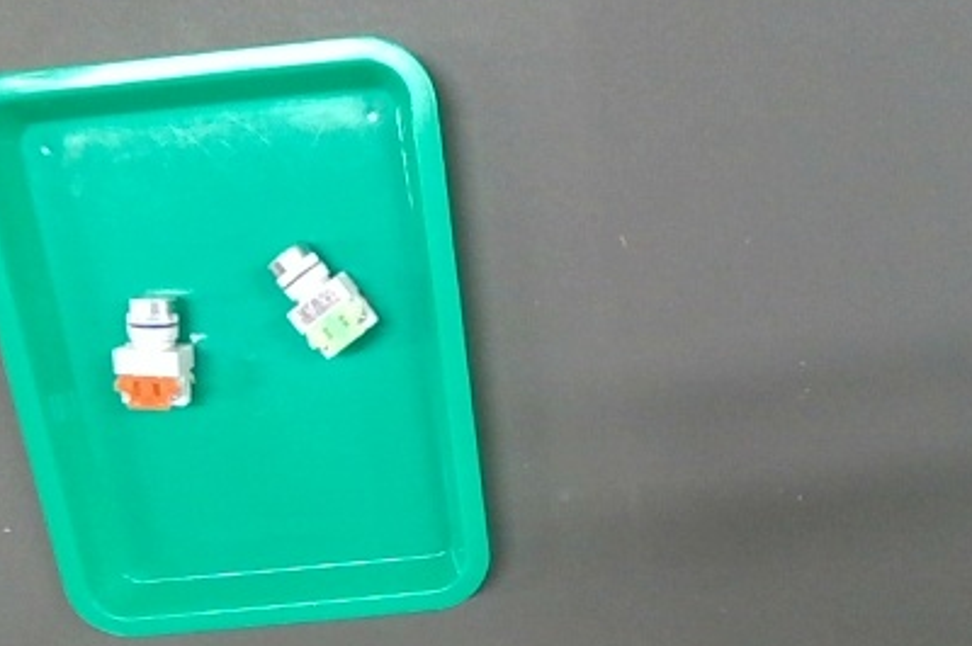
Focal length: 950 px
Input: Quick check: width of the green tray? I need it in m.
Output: 0.265 m
